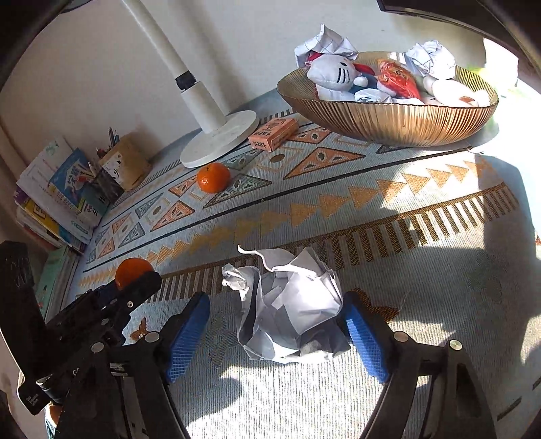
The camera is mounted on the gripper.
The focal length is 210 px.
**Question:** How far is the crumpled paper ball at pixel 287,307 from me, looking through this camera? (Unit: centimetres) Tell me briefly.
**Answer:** About 9.9 cm from the camera.

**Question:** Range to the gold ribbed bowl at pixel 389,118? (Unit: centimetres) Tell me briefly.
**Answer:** Estimated at 10.8 cm.

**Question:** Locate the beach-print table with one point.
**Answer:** I'd need a view that shows the beach-print table, and this one doesn't.

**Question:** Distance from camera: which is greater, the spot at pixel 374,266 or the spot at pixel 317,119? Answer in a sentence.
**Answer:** My answer is the spot at pixel 317,119.

